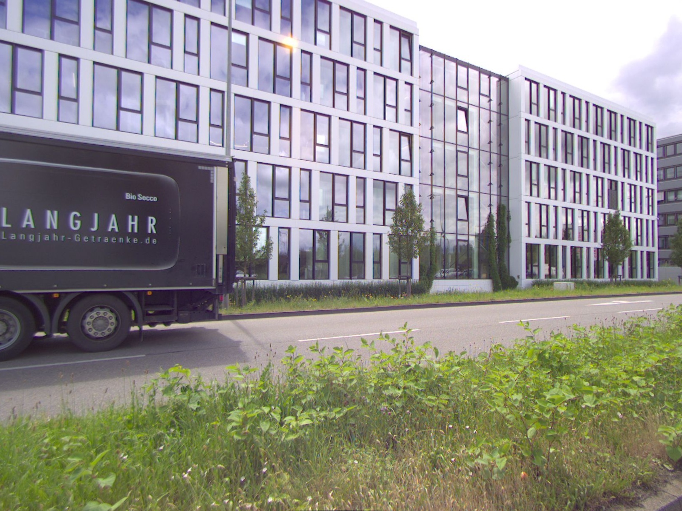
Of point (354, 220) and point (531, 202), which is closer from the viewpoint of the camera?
point (354, 220)

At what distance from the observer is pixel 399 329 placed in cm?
901

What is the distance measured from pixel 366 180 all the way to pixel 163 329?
2078 cm

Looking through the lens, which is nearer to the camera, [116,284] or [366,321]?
[116,284]

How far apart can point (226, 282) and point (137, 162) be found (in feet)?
8.36

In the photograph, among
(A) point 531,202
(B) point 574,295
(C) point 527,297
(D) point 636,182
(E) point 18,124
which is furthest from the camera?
(D) point 636,182

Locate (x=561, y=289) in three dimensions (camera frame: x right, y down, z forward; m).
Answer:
(10.05, 1.48, 19.07)

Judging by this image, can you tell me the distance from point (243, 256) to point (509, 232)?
33.4 m

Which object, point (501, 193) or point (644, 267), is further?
point (644, 267)

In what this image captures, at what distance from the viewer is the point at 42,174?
6.50m

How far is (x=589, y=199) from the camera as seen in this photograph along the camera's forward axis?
138 ft

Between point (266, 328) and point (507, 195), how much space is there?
3324 centimetres

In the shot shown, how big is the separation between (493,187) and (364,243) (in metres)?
17.2

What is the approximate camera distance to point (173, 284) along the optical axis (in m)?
7.56

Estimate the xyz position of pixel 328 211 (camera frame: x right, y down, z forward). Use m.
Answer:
(-0.91, -3.22, 31.64)

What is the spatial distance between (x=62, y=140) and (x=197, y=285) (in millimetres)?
3069

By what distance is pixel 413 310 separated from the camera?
12.5 m

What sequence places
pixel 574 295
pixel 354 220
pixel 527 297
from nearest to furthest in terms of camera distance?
pixel 527 297, pixel 574 295, pixel 354 220

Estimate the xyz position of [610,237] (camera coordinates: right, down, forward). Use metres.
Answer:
(21.90, -1.42, 34.03)

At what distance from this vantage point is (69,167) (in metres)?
6.70

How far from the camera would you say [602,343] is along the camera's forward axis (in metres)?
5.46

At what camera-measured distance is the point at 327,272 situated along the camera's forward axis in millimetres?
26377

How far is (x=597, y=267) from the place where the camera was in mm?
43555
